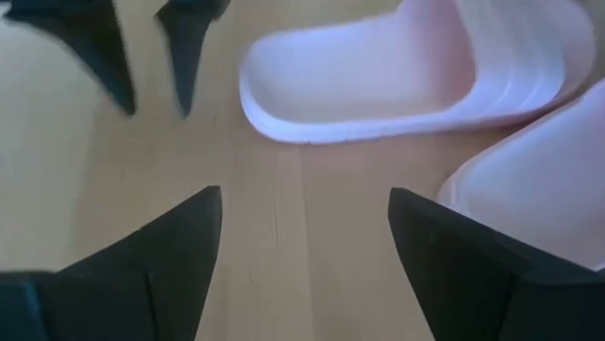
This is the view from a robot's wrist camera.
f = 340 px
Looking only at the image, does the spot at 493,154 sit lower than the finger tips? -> no
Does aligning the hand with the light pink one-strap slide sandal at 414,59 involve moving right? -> yes
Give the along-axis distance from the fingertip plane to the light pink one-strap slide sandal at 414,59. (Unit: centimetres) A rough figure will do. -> 16 cm
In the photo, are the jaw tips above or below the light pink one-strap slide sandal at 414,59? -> below
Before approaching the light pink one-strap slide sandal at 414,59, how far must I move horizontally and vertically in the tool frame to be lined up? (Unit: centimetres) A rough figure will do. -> right by 9 cm, up by 3 cm
